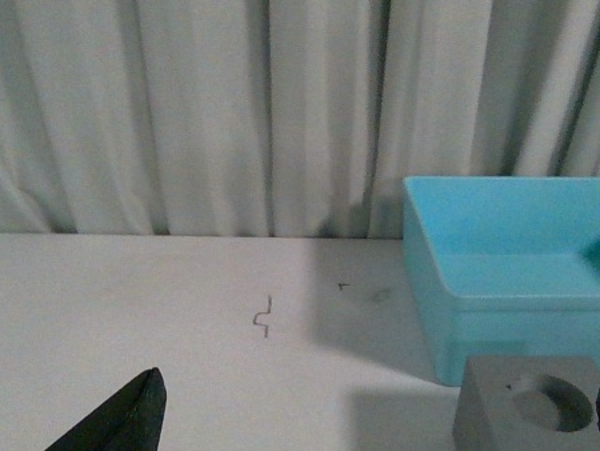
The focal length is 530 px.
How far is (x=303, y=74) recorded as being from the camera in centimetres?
57.2

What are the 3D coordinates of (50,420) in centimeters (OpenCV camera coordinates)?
(-20.1, 15.7, 42.5)

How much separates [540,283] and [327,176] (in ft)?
0.902

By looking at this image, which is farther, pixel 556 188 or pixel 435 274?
pixel 556 188

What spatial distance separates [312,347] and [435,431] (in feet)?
0.461

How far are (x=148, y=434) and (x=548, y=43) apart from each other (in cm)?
59.5

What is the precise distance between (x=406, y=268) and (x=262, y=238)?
0.620ft

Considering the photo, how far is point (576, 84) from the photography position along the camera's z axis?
0.587m

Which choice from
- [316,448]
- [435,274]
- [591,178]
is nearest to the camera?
[316,448]

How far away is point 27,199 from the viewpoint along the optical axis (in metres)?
0.678

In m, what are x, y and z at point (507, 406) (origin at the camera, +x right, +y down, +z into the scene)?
(0.131, 0.114, 0.323)

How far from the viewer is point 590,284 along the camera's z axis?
23.07 inches

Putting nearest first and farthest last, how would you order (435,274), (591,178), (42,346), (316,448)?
(316,448)
(435,274)
(42,346)
(591,178)

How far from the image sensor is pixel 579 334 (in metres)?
0.413

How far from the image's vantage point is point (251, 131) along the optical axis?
0.617 meters

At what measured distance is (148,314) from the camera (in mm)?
548

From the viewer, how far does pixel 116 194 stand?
65.6 cm

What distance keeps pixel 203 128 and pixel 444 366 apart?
0.365 meters

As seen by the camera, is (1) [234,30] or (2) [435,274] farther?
(1) [234,30]

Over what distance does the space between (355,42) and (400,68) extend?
0.179 ft

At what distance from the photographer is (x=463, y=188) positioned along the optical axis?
1.989 ft

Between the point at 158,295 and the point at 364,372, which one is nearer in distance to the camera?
the point at 364,372

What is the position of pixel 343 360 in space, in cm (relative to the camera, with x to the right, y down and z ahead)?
(4.0, 12.5, 48.4)
